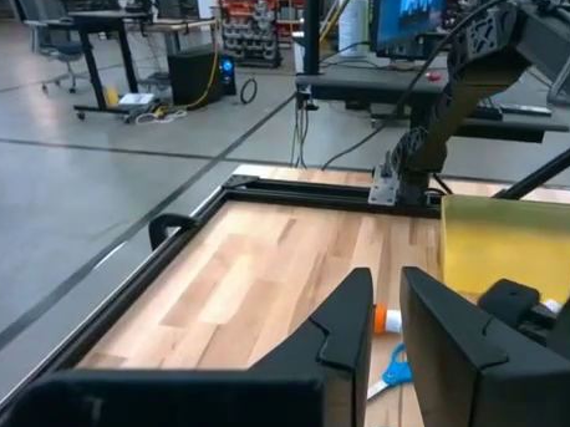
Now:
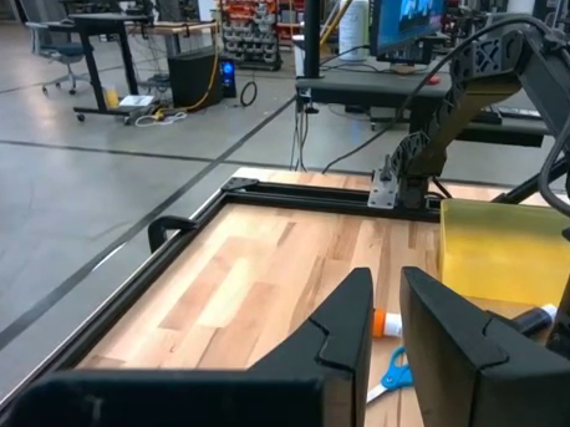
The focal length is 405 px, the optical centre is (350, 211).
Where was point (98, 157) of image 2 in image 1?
[99, 155]
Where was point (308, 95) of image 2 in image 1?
[307, 91]
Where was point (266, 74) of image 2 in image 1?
[266, 71]
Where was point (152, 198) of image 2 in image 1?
[153, 196]
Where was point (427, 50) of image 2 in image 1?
[427, 46]
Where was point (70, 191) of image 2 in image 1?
[71, 189]
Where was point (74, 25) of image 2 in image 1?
[73, 23]
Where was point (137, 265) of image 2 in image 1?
[138, 263]
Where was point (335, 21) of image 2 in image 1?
[335, 17]
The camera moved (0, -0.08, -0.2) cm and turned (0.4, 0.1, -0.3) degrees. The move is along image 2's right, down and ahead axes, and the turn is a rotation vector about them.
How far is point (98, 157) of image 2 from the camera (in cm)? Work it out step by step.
In image 1: (99, 155)
Lens distortion: small
Corrected for the turn = (99, 155) rotated by (-0.4, -0.1, 0.3) degrees = (99, 157)
Parallax in x = 99 - 98 = 1 px, too small to triangulate
Depth ≈ 321.0 cm
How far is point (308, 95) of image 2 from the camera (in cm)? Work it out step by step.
In image 1: (307, 91)
Lens distortion: small
Corrected for the turn = (307, 91) rotated by (-0.4, -0.1, 0.3) degrees = (307, 94)
Parallax in x = 307 - 308 = -1 px, too small to triangulate
Depth ≈ 120.4 cm
